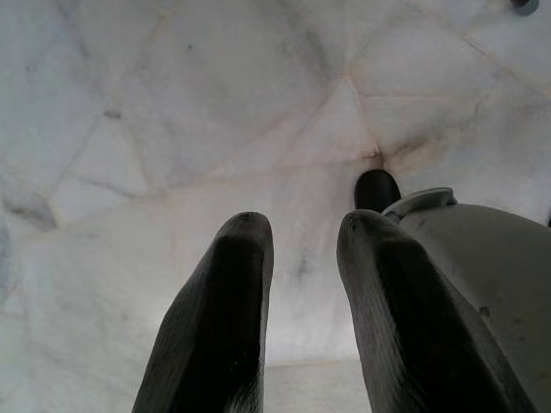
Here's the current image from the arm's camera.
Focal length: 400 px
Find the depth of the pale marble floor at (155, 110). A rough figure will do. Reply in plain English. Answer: The pale marble floor at (155, 110) has a depth from the camera of 69 centimeters.
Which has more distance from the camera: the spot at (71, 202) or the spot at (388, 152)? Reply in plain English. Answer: Between the spot at (388, 152) and the spot at (71, 202), the more distant from the lens is the spot at (71, 202).
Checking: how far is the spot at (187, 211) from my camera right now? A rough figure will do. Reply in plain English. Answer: The camera is separated from the spot at (187, 211) by 69 centimeters.
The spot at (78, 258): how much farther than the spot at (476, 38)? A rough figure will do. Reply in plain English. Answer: Along the depth axis, the spot at (78, 258) lies beyond the spot at (476, 38) by 13 centimeters.
